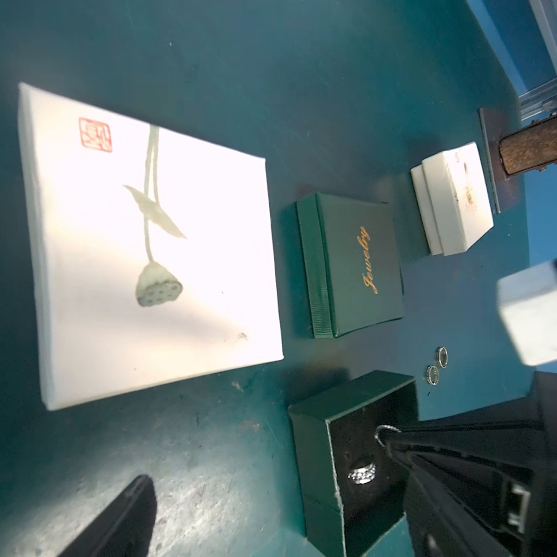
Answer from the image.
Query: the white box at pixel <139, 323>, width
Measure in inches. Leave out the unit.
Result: 3.3
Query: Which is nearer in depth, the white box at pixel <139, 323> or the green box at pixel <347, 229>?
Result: white box
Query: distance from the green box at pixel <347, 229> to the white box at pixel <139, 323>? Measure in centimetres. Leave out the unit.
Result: 14.0
